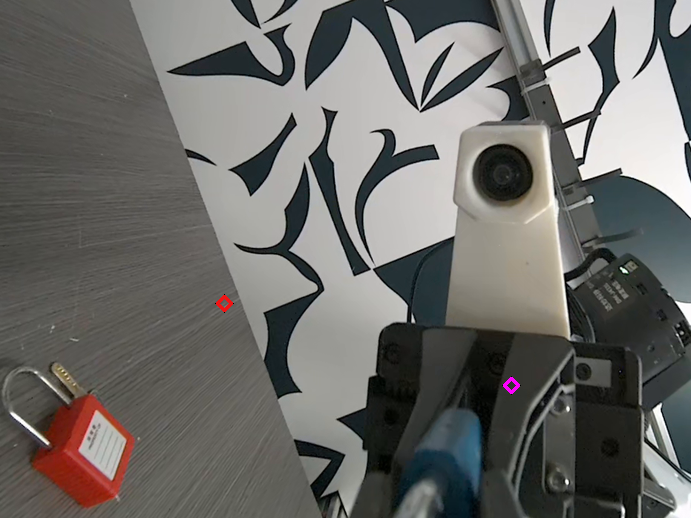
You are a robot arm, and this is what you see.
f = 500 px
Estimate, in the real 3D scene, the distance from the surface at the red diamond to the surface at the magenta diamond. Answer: Approximately 489 millimeters
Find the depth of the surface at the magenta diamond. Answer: Approximately 148 millimeters
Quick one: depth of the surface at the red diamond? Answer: Approximately 601 millimeters
